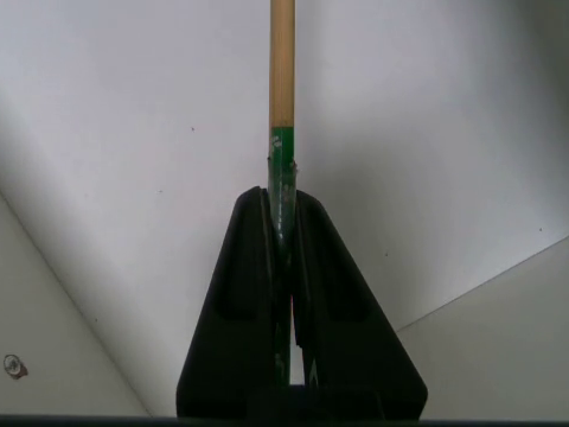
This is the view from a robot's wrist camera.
Where along the depth axis is the surface at (183, 184), counting from the camera? Answer in inches. Digits only. 7.9
Is the surface at (520, 44) more distant from the camera than 4 inches? Return a boolean. True
How much distance lies between the surface at (48, 216) and the surface at (353, 80), point to point? Answer in inches. Digits only. 7.0
How far back from the lens is the surface at (353, 80)? Answer in inches. Digits only. 8.1
Find the depth of the surface at (327, 36). Answer in inches. Digits only. 8.0
Taking depth into account, what's the distance between the surface at (520, 44) and the surface at (183, 184)? Answer in inches. Digits only. 7.6
